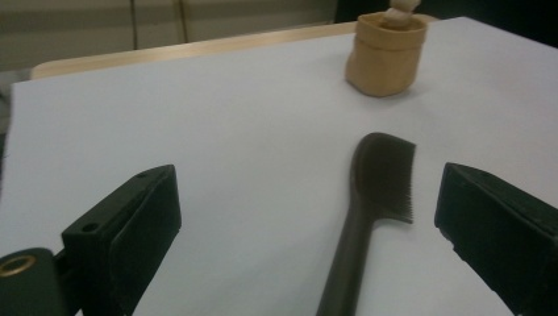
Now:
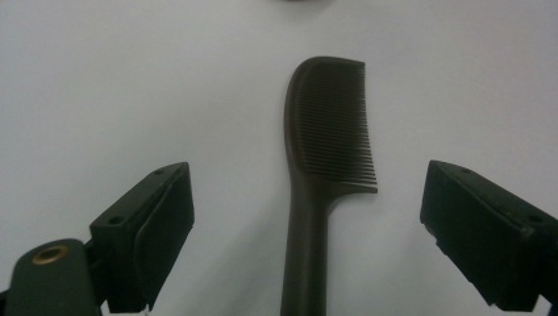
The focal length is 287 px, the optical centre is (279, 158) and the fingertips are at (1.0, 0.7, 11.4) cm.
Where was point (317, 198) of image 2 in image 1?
[367, 214]
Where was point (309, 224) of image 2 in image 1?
[358, 229]
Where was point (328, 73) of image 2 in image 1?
[387, 144]
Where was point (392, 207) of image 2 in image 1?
[423, 239]
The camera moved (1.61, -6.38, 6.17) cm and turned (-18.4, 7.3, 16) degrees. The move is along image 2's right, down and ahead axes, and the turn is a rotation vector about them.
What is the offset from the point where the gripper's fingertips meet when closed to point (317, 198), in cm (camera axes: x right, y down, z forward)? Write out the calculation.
In image 1: (367, 214)
Lens distortion: small
Corrected for the turn = (367, 214) rotated by (18.4, -7.3, -16) degrees = (327, 101)
Parallax in y = 101 - 198 = -97 px
Pixels from centre = 101 - 158 = -57 px
Depth = (focal length × move down - pixels from centre × move ahead) / parallax = (287 × (-6.38) - (-57) × 6.17) / (-97) = (-1831.06 - (-351.69)) / (-97) = -1479.37 / (-97) = 15.3 cm
Right of the camera = (x - centre x) × depth / focal length = (317 - 279) × 15.3 / 287 = 2.0 cm
Down from the camera = (y - centre y) × depth / focal length = (198 - 158) × 15.3 / 287 = 2.1 cm
From the fingertips = (right, down, depth) - fingertips = (2.0, 2.1, 15.3) - (1.0, 0.7, 11.4) = (1.0, 1.4, 3.9) cm
Would the fingertips close on that exact spot? no
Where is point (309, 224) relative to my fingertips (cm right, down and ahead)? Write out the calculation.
In image 1: (358, 229)
Lens distortion: small
Corrected for the turn = (358, 229) rotated by (18.4, -7.3, -16) degrees = (322, 117)
Parallax in y = 117 - 224 = -107 px
Pixels from centre = 117 - 158 = -41 px
Depth = (focal length × move down - pixels from centre × move ahead) / parallax = (287 × (-6.38) - (-41) × 6.17) / (-107) = (-1831.06 - (-252.97)) / (-107) = -1578.09 / (-107) = 14.7 cm
Right of the camera = (x - centre x) × depth / focal length = (309 - 279) × 14.7 / 287 = 1.5 cm
Down from the camera = (y - centre y) × depth / focal length = (224 - 158) × 14.7 / 287 = 3.4 cm
From the fingertips = (right, down, depth) - fingertips = (1.5, 3.4, 14.7) - (1.0, 0.7, 11.4) = (0.5, 2.7, 3.3) cm
Would the fingertips close on that exact spot? no
